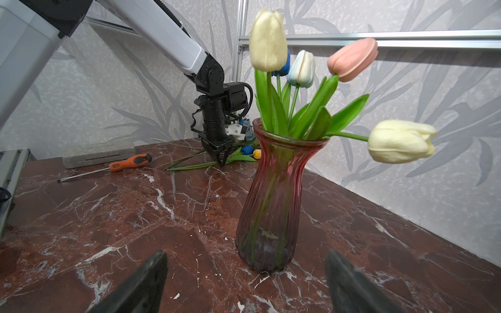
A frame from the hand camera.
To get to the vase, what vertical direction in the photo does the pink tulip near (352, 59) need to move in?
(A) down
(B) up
(A)
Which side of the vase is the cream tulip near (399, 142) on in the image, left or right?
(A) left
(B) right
(B)
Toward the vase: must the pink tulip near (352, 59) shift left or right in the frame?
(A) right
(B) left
(B)
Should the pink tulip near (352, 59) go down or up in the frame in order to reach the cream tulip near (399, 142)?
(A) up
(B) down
(B)
